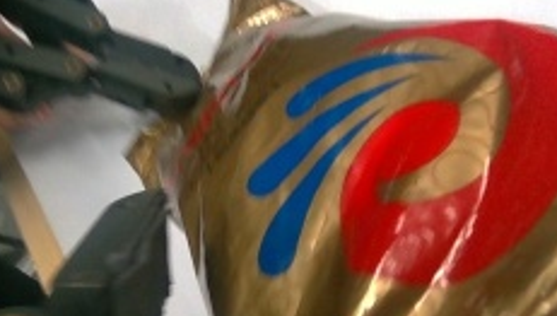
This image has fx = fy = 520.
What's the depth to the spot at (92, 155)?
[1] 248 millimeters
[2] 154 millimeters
1
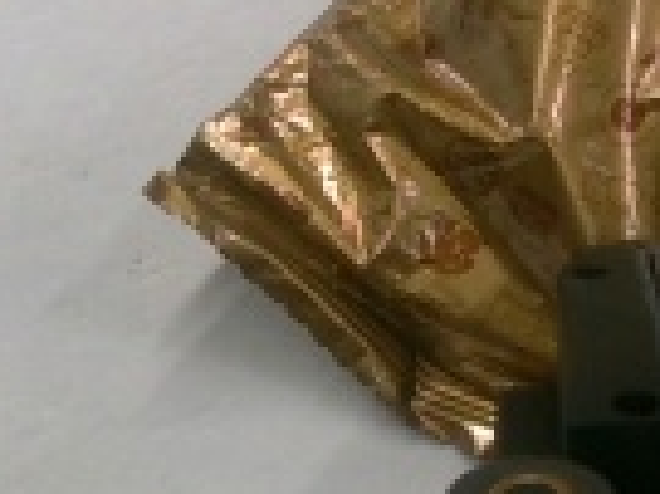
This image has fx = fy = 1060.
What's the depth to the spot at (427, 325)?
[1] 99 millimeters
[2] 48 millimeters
1
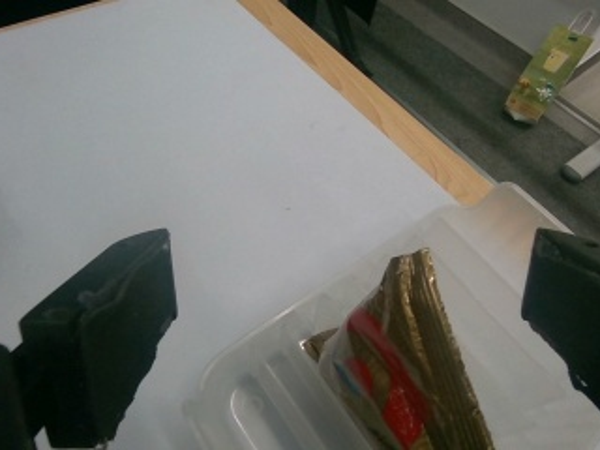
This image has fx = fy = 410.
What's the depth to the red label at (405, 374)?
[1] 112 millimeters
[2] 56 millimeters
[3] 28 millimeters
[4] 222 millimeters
1
